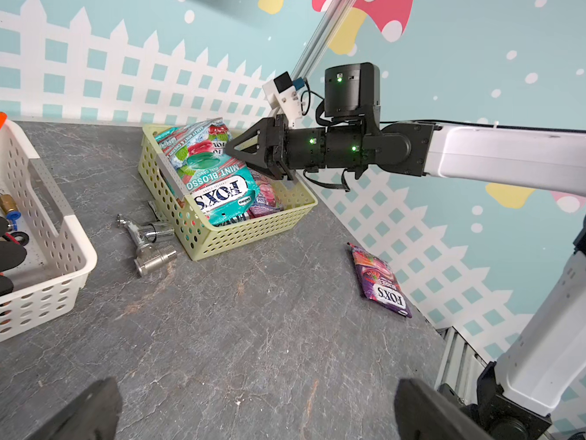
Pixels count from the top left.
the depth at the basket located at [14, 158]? approximately 33.1 cm
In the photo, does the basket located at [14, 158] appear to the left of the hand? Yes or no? yes
